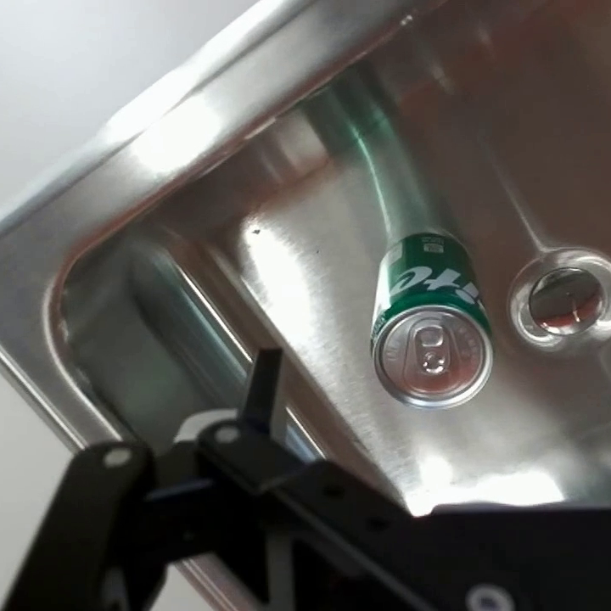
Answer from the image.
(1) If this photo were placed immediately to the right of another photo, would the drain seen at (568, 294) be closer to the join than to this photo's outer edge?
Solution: no
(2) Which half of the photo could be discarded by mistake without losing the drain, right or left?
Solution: left
